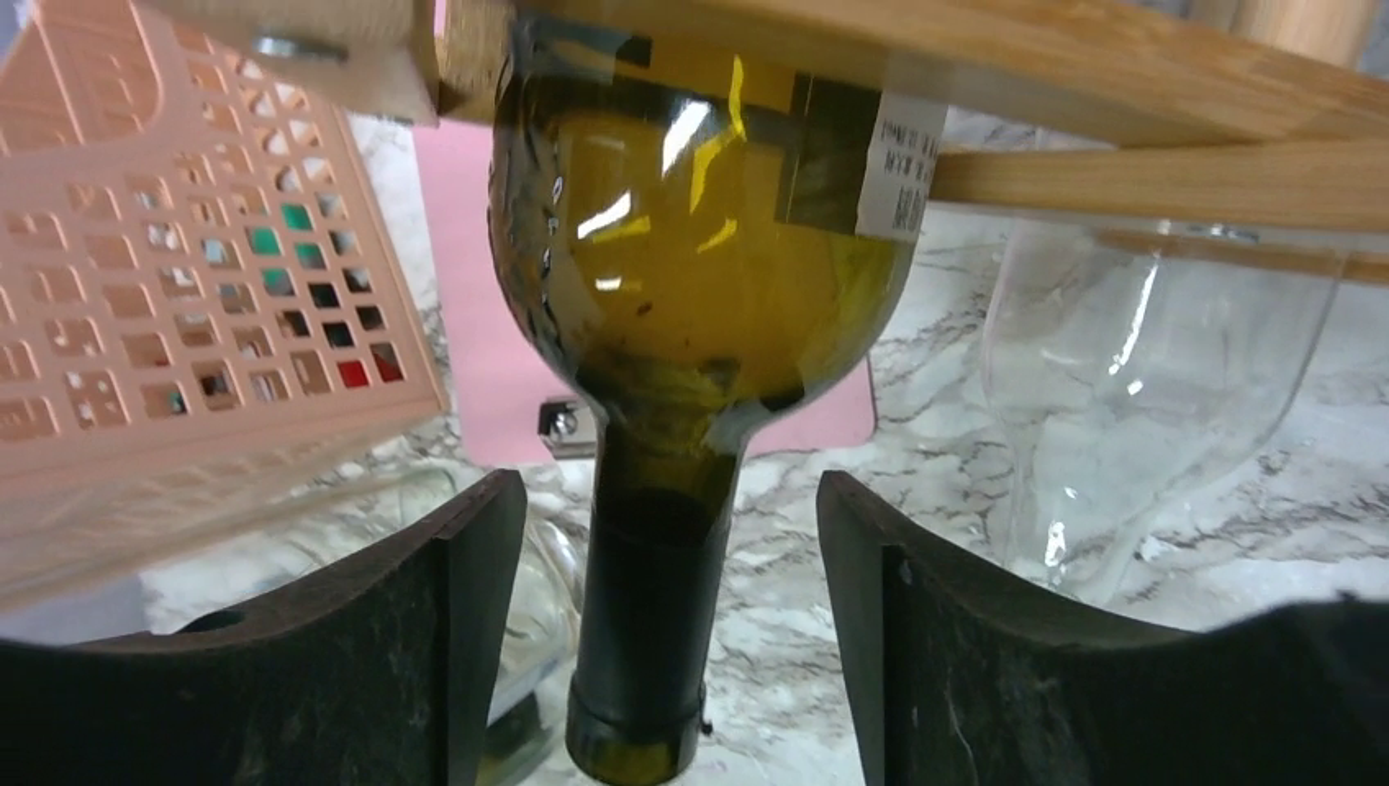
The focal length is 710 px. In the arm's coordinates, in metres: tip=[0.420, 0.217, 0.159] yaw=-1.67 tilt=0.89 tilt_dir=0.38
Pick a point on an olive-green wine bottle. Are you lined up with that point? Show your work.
Olive-green wine bottle: pixel (688, 246)
Going straight down, the gripper lands at: (673, 487)
Gap right in the picture: about 0.027 m
Gap up in the picture: about 0.045 m
Picture right, in the arm's axes = (cos(yaw), sin(yaw)) = (cos(-1.67), sin(-1.67)) = (-0.099, -0.995)
Picture up, in the arm's axes = (-sin(yaw), cos(yaw)) = (0.995, -0.099)
Move = gap right * picture right + gap up * picture up = 0.027 * (-0.099, -0.995) + 0.045 * (0.995, -0.099) = (0.042, -0.031) m
Target = tip + move = (0.420, 0.217) + (0.042, -0.031) = (0.462, 0.186) m
Distance to move = sqrt(0.042^2 + (-0.031)^2) = 0.052 m
Lined up (within 0.02 m)? 0.052 >= 0.02, so no
